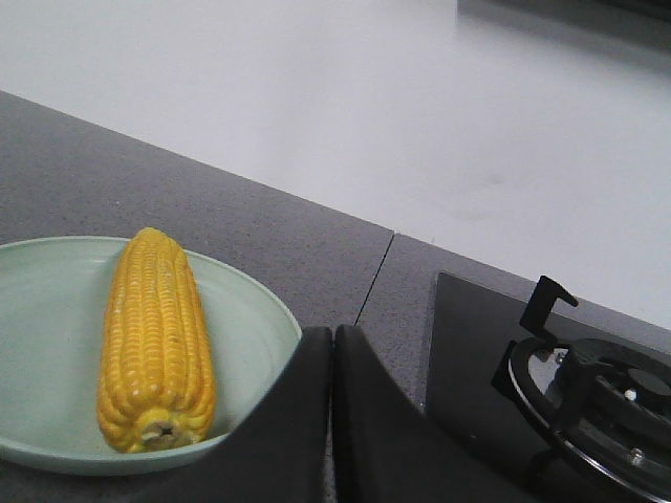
Question: Work out whether pixel 343,86 or pixel 472,447 is the more distant one.
Answer: My answer is pixel 343,86.

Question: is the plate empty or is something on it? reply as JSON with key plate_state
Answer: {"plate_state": "has something on it"}

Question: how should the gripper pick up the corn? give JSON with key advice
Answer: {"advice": "grasp it across its narrow sides with a gentle, even squeeze, then lift straight up clear of the plate rim"}

Question: Which is the more faraway one, pixel 306,116 or pixel 49,329?
Answer: It would be pixel 306,116.

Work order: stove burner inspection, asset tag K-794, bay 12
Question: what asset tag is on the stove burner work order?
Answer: The asset tag is K-794.

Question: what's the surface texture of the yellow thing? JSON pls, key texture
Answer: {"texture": "bumpy, rows of kernels"}

Question: what depth is the burner grate at pixel 587,393 at
In inches, please.
Answer: Maybe 12.7 inches.

